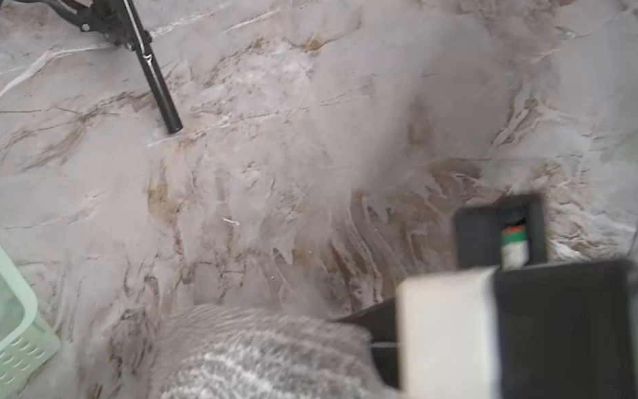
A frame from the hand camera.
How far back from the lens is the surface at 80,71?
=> ~480 mm.
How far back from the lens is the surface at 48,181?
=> ~410 mm.
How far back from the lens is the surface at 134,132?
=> ~453 mm.
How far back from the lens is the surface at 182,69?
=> ~501 mm.
